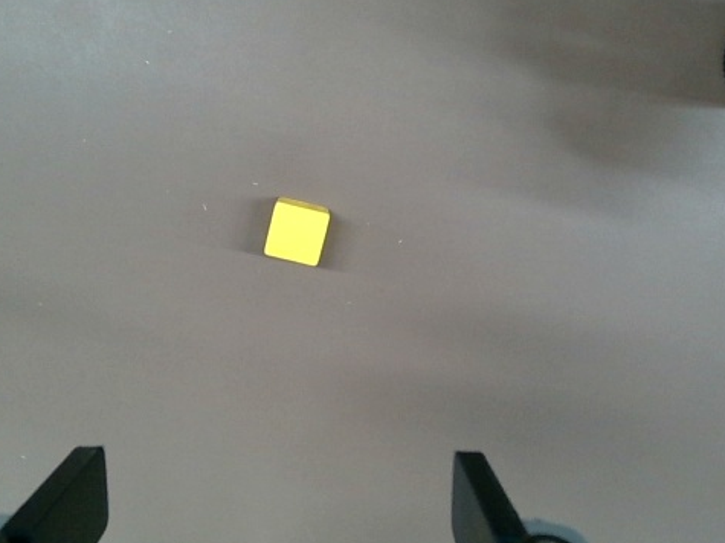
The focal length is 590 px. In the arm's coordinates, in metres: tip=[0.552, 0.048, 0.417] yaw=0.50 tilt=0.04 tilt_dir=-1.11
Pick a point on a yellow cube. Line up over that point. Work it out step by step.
Yellow cube: pixel (298, 224)
Going straight down, the gripper lands at: (308, 253)
Gap right in the image ≈ -0.009 m
Gap up in the image ≈ 0.025 m
Image right, in the arm's axes = (cos(yaw), sin(yaw)) = (cos(0.50), sin(0.50)) = (0.878, 0.479)
Image up, in the arm's axes = (-sin(yaw), cos(yaw)) = (-0.479, 0.878)
Move = gap right × image right + gap up × image up = -0.009 × (0.878, 0.479) + 0.025 × (-0.479, 0.878) = (-0.020, 0.018) m
Goal = tip + move = (0.552, 0.048) + (-0.020, 0.018) = (0.532, 0.066) m
Distance to move = √((-0.020)² + 0.018²) = 0.027 m
Lined up before the move (within 0.02 m)? 0.027 ≥ 0.02, so no
